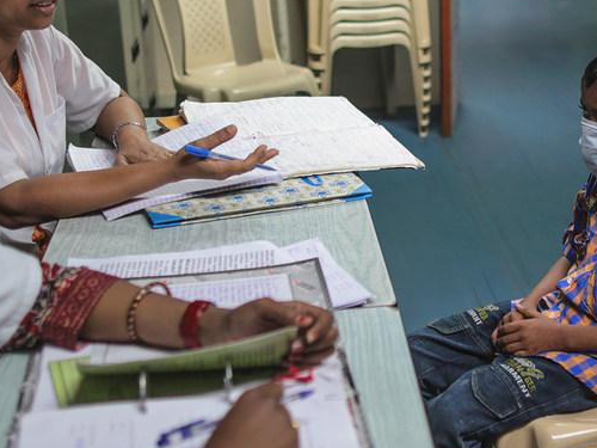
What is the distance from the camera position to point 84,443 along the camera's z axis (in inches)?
42.4

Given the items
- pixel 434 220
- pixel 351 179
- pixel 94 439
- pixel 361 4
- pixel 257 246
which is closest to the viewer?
pixel 94 439

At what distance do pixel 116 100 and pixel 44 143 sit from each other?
0.90 ft

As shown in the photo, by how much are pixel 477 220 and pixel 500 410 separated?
84.6 inches

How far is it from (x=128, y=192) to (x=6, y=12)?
47 cm

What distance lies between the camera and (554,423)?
1657mm

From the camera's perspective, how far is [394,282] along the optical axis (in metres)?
3.33

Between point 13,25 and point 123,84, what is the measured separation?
1.93 meters

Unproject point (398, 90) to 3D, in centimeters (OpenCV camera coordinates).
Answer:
(52, -69, 518)

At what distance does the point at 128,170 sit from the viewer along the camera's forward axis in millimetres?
1843

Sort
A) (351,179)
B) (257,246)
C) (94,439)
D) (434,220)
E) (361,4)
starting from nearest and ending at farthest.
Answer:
1. (94,439)
2. (257,246)
3. (351,179)
4. (434,220)
5. (361,4)

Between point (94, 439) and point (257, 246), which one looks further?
point (257, 246)

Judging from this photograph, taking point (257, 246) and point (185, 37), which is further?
point (185, 37)

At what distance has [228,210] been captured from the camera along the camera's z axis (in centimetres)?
181

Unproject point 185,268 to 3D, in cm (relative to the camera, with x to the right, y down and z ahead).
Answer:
(-17, 7, 155)

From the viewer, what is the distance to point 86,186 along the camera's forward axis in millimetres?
1834

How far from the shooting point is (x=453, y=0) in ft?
15.3

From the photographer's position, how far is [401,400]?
1183mm

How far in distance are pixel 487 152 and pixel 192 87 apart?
1367 mm

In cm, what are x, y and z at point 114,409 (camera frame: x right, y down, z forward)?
(-21, 21, 114)

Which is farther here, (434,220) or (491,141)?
(491,141)

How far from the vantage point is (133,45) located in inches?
168

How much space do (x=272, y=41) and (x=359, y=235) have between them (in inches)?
110
